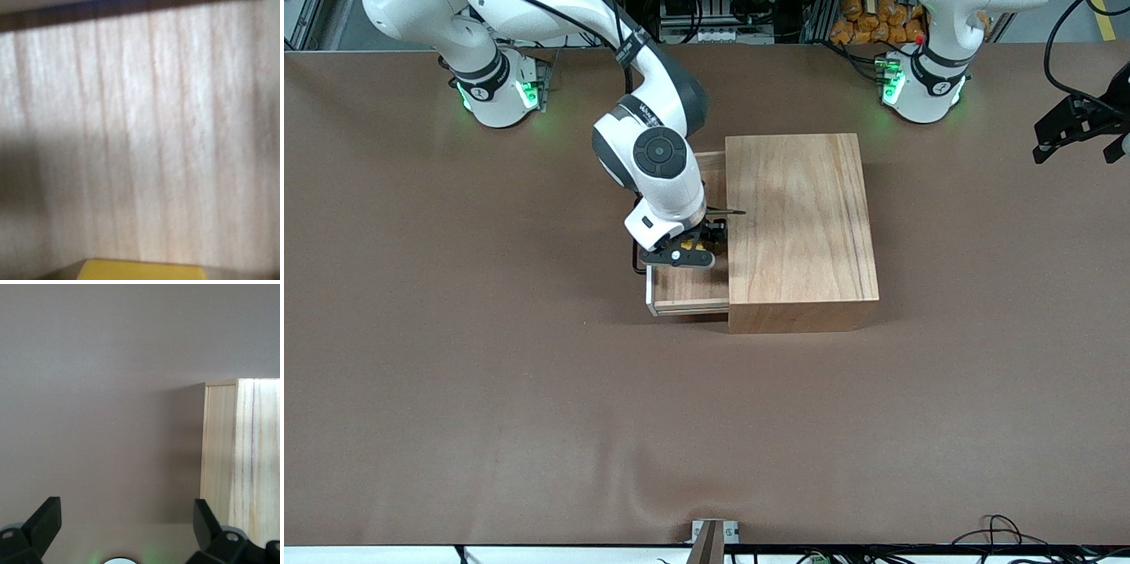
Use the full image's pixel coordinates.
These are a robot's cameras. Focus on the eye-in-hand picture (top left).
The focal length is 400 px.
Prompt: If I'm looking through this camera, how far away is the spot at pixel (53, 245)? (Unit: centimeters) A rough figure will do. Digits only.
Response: 16

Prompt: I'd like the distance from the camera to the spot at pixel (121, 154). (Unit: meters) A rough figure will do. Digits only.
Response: 0.16

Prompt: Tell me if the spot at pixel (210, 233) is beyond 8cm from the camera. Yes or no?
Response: Yes.

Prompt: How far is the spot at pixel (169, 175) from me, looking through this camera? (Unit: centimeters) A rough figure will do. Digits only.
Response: 16

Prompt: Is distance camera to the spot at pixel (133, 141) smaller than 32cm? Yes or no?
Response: Yes.

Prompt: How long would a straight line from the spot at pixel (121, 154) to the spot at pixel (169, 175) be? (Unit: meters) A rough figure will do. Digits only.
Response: 0.02

